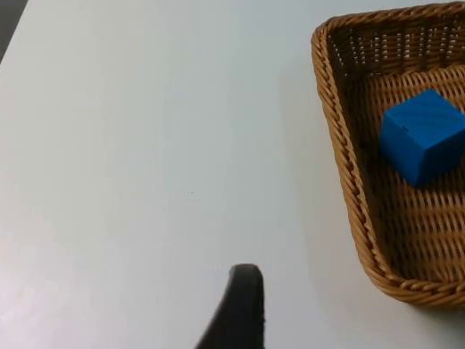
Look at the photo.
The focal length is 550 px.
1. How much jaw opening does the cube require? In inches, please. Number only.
2.9
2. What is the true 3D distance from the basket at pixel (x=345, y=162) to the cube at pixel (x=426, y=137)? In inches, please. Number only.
2.7
